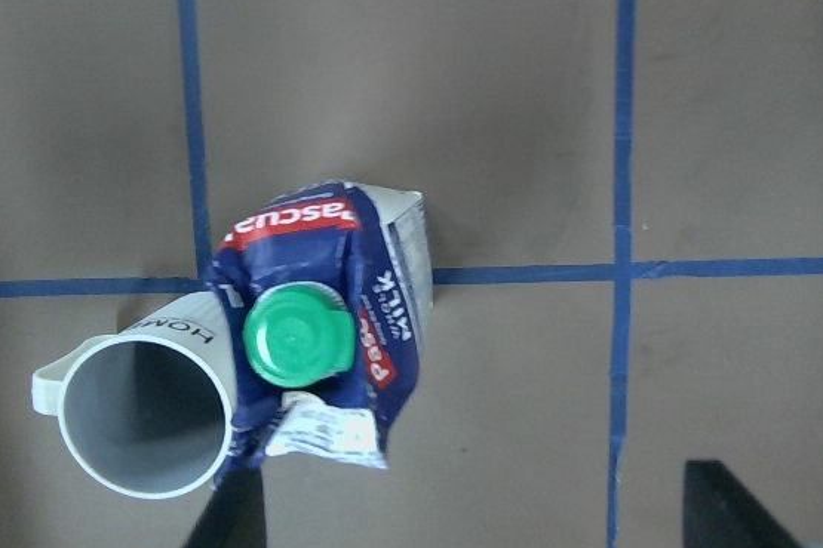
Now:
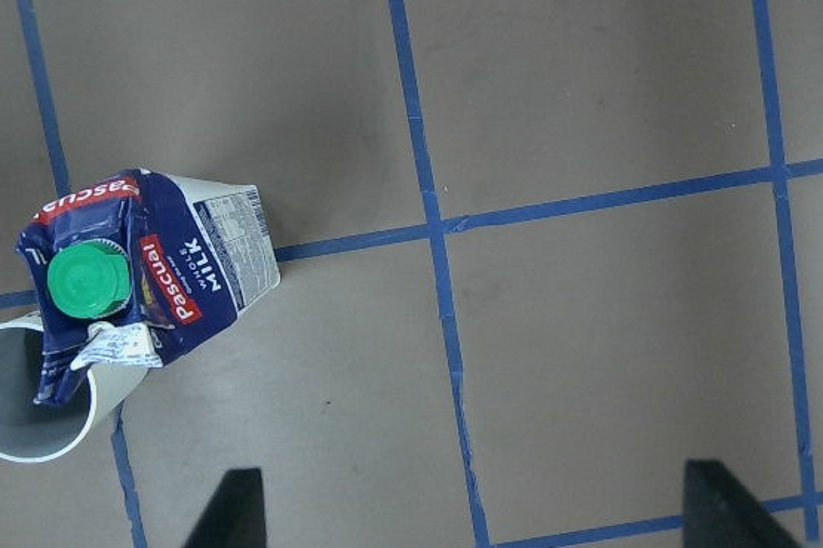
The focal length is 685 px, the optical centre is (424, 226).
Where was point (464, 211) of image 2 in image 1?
[662, 255]
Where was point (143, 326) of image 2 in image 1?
[367, 414]
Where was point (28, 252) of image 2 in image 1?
[222, 289]
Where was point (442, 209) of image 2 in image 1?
[636, 250]
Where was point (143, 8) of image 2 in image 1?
out of view
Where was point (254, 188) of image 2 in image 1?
[421, 197]
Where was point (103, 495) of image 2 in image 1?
[194, 513]
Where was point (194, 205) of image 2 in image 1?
[388, 227]
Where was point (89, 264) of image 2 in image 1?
[305, 319]
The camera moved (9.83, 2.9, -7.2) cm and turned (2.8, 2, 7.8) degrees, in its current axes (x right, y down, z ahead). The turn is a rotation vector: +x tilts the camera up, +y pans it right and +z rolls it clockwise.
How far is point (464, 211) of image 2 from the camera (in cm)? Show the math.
Same point in image 1: (662, 255)
Lens distortion: small
With the camera's turn undone = (662, 255) rotated by (-2.8, -2, -7.8) degrees = (640, 257)
Shift in x = 640 - 464 = 176 px
Pixels from centre = 640 - 424 = 216 px
Depth = (focal length * move right - pixels from centre * move ahead) / shift = (685 * 9.83 - 216 * (-7.2)) / 176 = (6733.55 - (-1555.2)) / 176 = 8288.75 / 176 = 47.1 cm
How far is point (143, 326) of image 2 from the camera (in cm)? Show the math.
Same point in image 1: (367, 414)
Lens distortion: small
With the camera's turn undone = (367, 414) rotated by (-2.8, -2, -7.8) degrees = (371, 459)
Shift in x = 371 - 143 = 228 px
Pixels from centre = 371 - 424 = -53 px
Depth = (focal length * move right - pixels from centre * move ahead) / shift = (685 * 9.83 - (-53) * (-7.2)) / 228 = (6733.55 - 381.6) / 228 = 6351.95 / 228 = 27.9 cm
